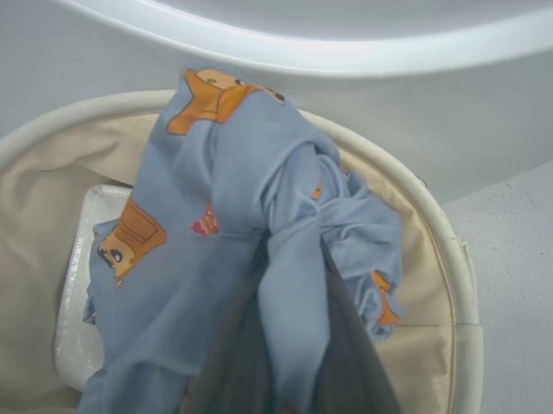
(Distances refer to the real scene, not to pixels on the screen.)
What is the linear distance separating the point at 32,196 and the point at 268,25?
18.8cm

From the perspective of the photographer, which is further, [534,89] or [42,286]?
[42,286]

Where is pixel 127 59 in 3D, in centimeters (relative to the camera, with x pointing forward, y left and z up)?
(18.2, 9.4, 9.3)

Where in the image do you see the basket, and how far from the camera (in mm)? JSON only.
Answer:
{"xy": [444, 236], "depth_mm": 188}

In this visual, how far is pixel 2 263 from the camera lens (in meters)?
0.180

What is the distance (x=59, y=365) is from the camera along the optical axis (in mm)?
211

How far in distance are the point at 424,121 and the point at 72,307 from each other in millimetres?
300

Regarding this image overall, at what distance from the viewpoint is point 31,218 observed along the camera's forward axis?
0.650ft

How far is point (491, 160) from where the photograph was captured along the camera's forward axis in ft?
0.791

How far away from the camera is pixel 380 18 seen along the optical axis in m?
0.150

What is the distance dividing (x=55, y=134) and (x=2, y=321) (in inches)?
4.61

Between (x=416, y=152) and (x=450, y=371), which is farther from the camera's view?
(x=416, y=152)

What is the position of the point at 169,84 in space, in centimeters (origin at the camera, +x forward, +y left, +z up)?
(19.9, 7.3, 8.4)

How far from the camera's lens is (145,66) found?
0.187m

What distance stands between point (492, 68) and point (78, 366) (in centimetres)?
33.7

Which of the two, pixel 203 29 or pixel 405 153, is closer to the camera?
pixel 203 29

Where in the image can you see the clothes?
(234,190)

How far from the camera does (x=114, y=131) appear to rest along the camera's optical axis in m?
0.201

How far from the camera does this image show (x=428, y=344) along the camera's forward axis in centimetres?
18.8
